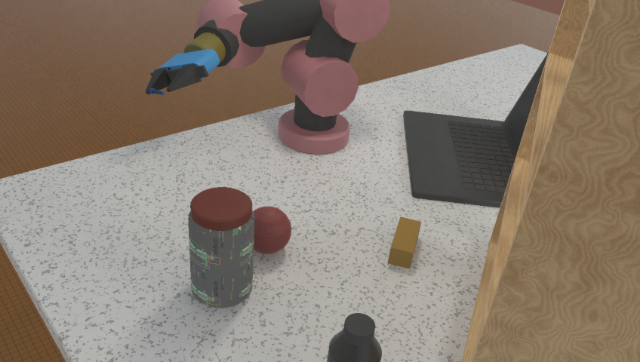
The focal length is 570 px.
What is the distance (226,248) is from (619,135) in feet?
1.427

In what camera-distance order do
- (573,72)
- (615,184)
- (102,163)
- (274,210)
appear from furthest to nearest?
(102,163) > (274,210) > (615,184) > (573,72)

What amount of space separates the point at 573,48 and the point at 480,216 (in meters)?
0.331

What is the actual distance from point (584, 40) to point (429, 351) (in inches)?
17.89

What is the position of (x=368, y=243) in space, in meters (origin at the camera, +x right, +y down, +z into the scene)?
(0.072, 0.093, 0.844)

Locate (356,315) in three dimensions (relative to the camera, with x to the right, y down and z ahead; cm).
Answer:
(3.6, 13.2, 55.9)

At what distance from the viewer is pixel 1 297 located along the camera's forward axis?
66.16 inches

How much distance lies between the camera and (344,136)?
1.064 meters

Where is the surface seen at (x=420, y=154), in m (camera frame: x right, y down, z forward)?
(0.188, -0.049, 1.064)

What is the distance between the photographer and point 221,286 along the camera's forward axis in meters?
0.682

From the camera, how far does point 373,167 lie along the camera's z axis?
1.035 m

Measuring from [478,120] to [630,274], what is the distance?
86.8cm

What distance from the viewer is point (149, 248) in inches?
31.18

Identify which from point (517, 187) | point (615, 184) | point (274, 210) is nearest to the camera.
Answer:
point (615, 184)

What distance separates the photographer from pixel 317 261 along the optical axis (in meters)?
0.800

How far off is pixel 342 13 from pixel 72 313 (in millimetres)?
598

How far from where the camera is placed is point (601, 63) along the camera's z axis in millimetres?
327

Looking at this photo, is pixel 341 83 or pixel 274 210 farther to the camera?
pixel 341 83

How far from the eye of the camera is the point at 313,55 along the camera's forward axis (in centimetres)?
99.6

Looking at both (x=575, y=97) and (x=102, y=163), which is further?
(x=102, y=163)

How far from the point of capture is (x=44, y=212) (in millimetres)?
839

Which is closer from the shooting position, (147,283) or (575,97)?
(575,97)

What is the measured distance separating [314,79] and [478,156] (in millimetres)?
348
